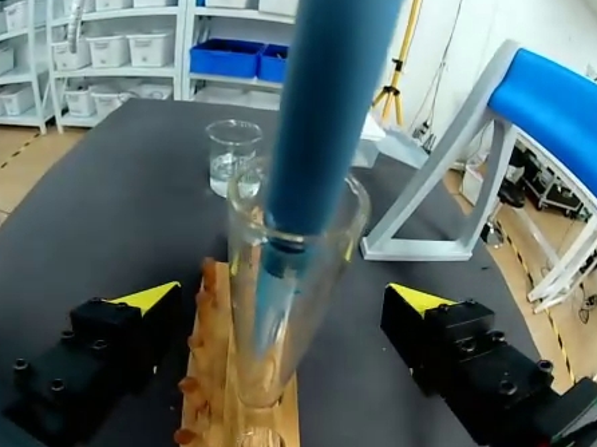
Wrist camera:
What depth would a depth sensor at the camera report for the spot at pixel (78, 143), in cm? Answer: The z-distance from the camera to the spot at pixel (78, 143) is 37.5 cm.
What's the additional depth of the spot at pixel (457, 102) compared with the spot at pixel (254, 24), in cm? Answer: Behind the spot at pixel (254, 24), at a greater camera distance, sits the spot at pixel (457, 102), by 47.0 cm.
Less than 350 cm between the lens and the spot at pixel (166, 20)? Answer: yes
